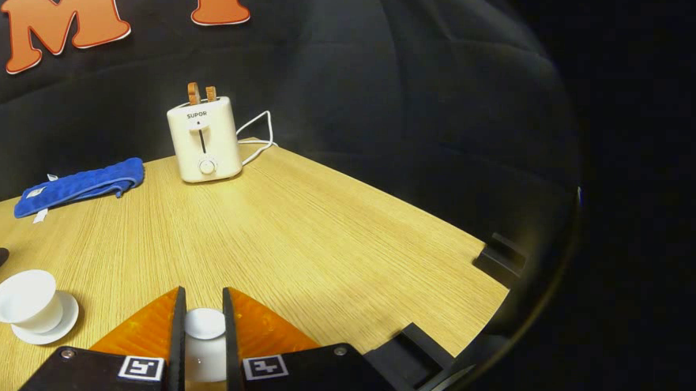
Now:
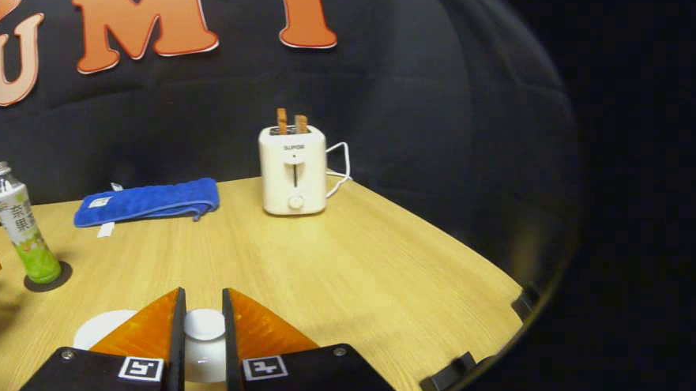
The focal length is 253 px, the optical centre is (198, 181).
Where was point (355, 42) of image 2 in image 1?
[271, 15]
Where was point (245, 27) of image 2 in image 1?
[157, 12]
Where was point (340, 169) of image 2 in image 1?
[264, 136]
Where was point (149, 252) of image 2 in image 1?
[74, 229]
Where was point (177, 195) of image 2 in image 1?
[103, 176]
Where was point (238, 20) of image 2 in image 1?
[151, 7]
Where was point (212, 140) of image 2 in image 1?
[133, 123]
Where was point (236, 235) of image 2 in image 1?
[153, 206]
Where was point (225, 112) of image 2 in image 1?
[143, 94]
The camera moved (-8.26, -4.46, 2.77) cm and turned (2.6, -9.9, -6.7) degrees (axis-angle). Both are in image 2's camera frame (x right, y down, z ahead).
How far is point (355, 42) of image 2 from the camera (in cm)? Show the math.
In image 1: (271, 15)
Lens distortion: too large to triangulate
Depth ≈ 55.1 cm
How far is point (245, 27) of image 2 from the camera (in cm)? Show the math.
In image 1: (157, 12)
Lens distortion: too large to triangulate
Depth ≈ 57.1 cm
